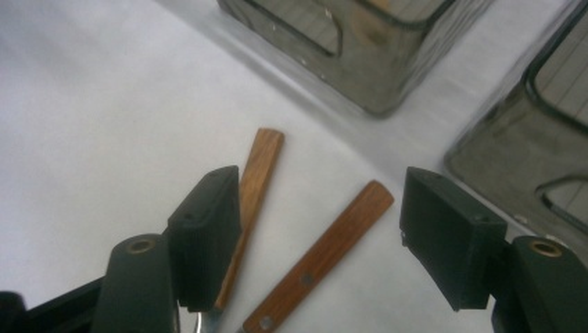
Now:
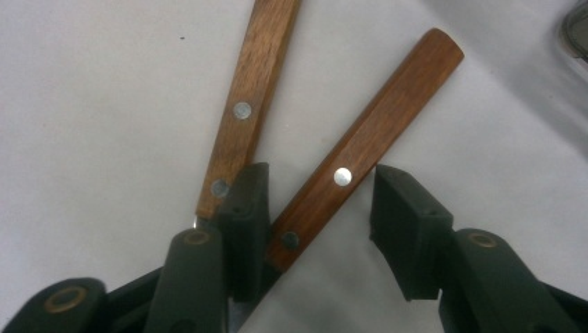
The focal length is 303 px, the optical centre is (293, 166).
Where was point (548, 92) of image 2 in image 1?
hidden
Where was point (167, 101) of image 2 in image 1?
hidden
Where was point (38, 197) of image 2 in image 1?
hidden
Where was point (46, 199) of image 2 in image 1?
hidden
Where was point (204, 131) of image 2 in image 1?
hidden
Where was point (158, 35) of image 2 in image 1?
[188, 181]
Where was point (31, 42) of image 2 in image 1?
[111, 191]
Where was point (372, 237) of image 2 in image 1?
on the gripper
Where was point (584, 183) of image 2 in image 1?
hidden
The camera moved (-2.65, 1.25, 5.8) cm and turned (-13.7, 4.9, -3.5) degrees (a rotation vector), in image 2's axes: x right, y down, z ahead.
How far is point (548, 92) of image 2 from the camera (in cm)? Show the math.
In image 1: hidden, so can't triangulate
Estimated depth: about 11.1 cm
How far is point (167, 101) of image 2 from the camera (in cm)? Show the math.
In image 1: hidden, so can't triangulate
Estimated depth: about 11.4 cm
